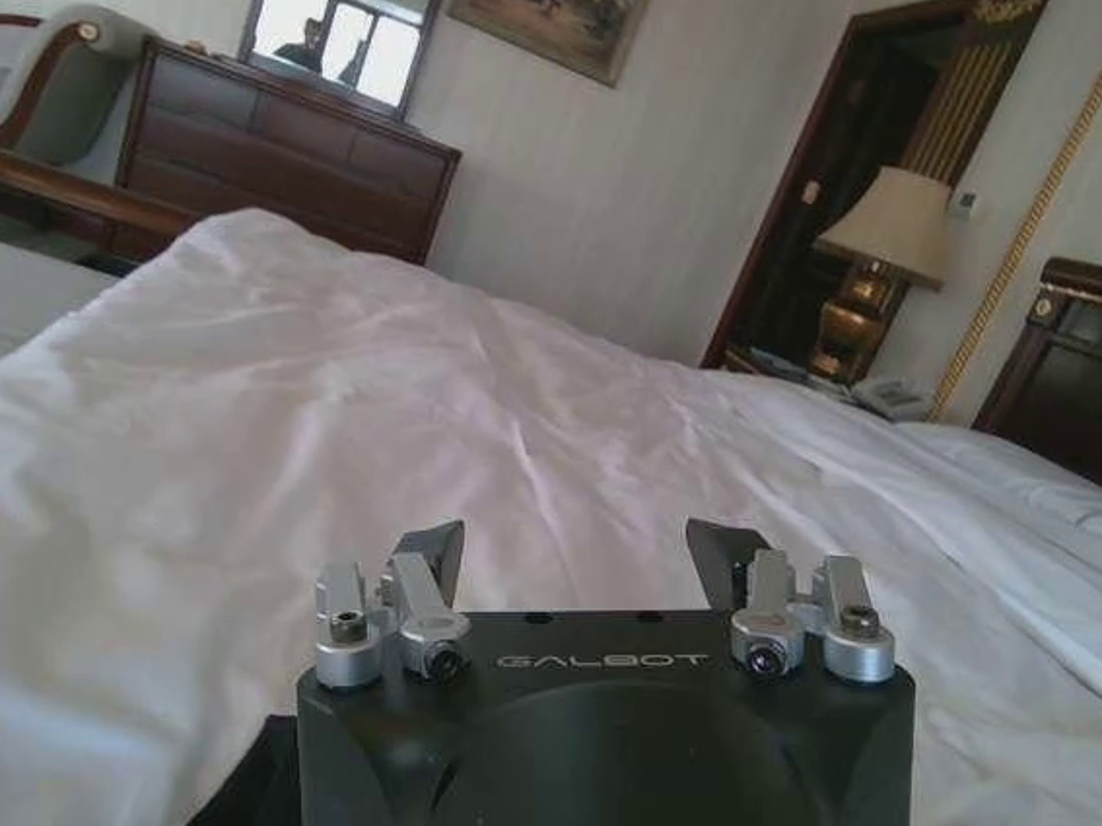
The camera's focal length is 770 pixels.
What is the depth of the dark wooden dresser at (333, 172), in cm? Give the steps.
Real size ≈ 112.7 cm
Endpoints: (133, 113), (442, 205)
Apparent size = √((442 − 133)² + (205 − 113)²) = 322 px
Distance from the camera = focal length × real size ÷ apparent size = 770 × 112.7 ÷ 322 = 269.5 cm
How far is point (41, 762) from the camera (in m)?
0.276
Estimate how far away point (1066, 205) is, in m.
2.220
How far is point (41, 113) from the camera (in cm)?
244.2
